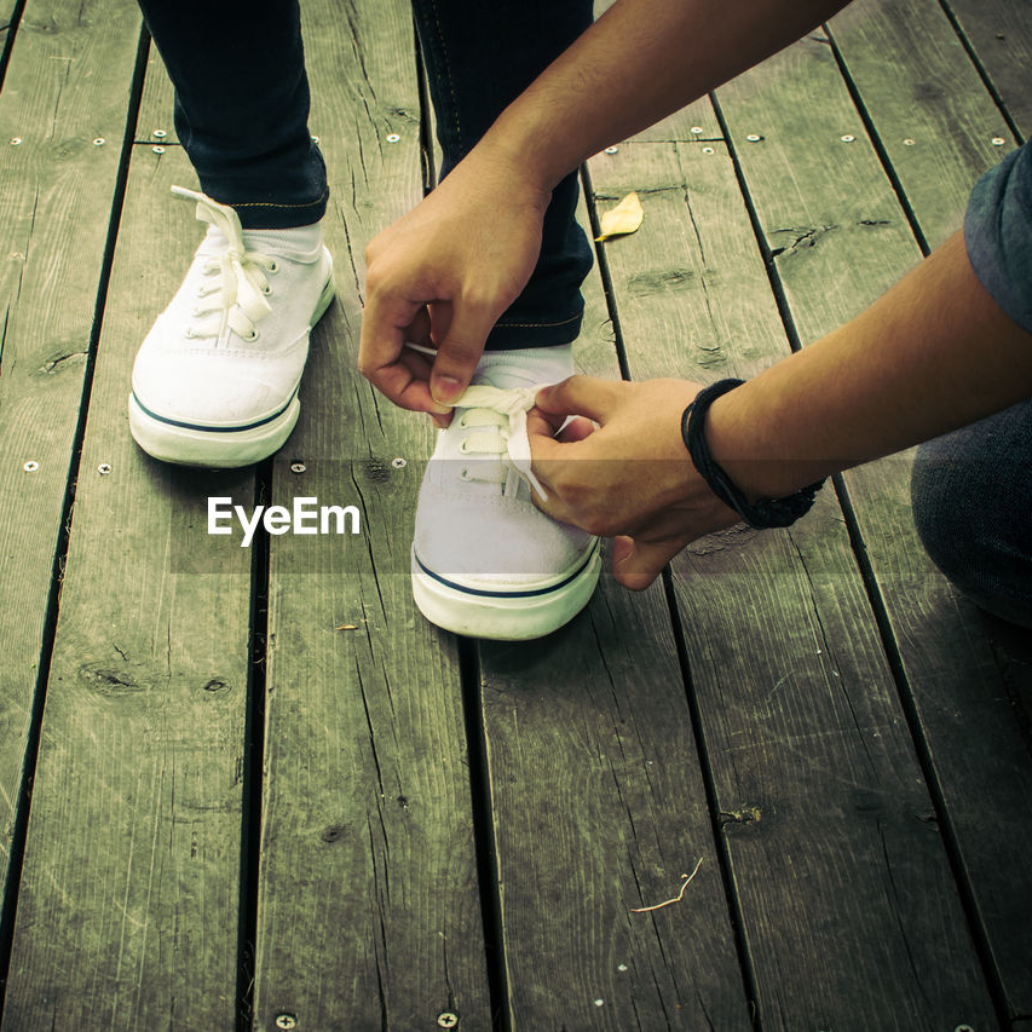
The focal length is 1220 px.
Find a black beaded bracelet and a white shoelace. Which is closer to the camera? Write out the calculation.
Black beaded bracelet: pixel (724, 482), depth ≈ 60.5 cm
White shoelace: pixel (231, 276), depth ≈ 84.7 cm
Comparison: 60.5 < 84.7
Answer: black beaded bracelet
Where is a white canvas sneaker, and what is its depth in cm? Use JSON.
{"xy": [497, 514], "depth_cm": 76.8}
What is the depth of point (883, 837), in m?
0.70
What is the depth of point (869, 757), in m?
0.73
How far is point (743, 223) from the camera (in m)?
1.01
